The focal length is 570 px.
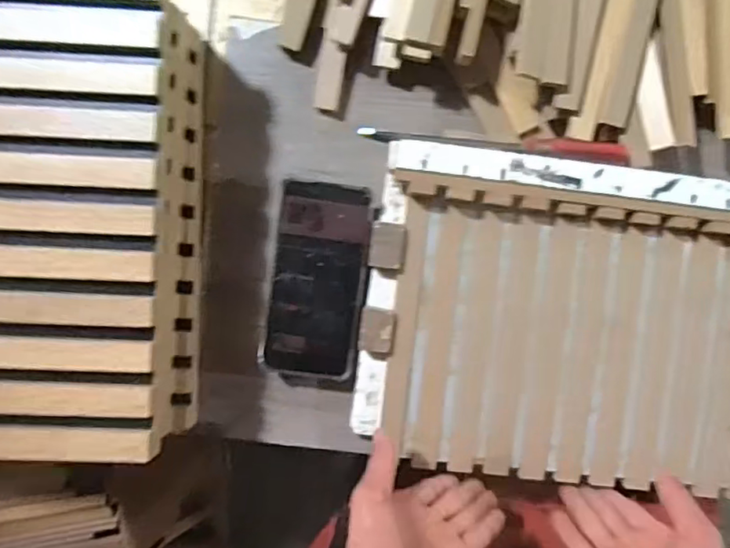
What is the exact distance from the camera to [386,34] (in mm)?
455

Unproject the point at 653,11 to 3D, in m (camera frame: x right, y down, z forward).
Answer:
(0.236, -0.215, 0.451)

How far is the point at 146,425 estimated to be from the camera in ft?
1.376

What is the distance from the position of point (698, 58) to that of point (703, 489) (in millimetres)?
375

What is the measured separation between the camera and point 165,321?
1.580 feet

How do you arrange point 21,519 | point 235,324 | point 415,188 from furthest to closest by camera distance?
point 21,519
point 235,324
point 415,188

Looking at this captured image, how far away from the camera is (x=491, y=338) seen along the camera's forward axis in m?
0.490

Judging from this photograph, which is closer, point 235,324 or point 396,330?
point 396,330

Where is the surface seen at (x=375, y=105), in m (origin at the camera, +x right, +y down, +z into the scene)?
(0.010, -0.149, 0.507)

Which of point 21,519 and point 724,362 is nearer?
point 724,362

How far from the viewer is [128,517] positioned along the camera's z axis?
907 mm

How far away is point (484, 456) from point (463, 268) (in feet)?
0.543

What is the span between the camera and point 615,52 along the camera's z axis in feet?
1.494

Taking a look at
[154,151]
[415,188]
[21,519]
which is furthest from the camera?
[21,519]

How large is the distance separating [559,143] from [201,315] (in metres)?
0.342

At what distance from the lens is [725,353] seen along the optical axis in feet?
1.586

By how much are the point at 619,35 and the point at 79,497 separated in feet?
3.019

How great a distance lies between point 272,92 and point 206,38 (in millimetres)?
73

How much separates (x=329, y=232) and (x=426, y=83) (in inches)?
6.27

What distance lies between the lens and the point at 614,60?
45.7 centimetres

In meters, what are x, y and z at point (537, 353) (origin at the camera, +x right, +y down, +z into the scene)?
(0.150, 0.069, 0.486)

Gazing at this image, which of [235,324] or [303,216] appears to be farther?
[235,324]

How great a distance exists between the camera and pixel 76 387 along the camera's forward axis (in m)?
0.420
